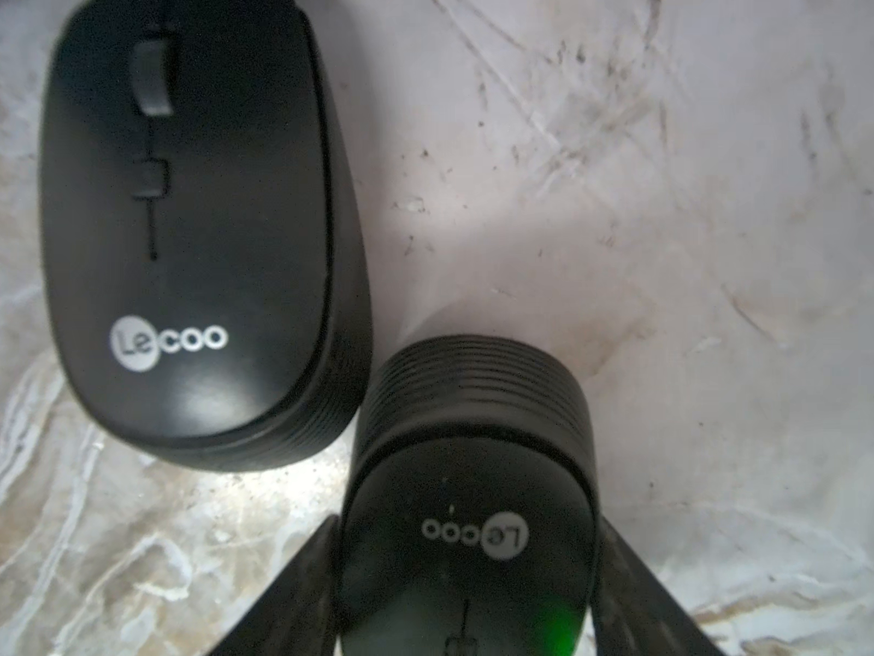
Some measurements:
With respect to the gripper tips, the lateral displacement of the black mouse at pixel column 209, row 306 is 0.046 m to the left.
The distance between the lens and the black mouse at pixel column 209, row 306 is 0.065 m.
In the eye-in-hand camera, the up/down gap between the gripper's aim and the black mouse at pixel column 209, row 306 is 0.062 m up.
